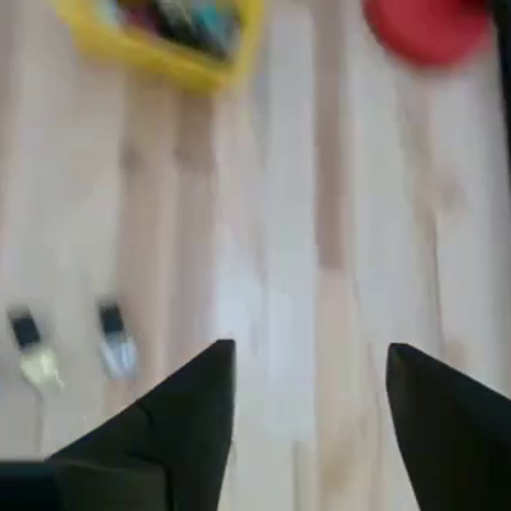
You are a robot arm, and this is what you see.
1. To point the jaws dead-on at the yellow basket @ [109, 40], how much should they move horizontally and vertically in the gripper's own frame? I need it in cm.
Go 13.6 centimetres left and 9.5 centimetres up.
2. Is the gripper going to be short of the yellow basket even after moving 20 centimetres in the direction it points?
yes
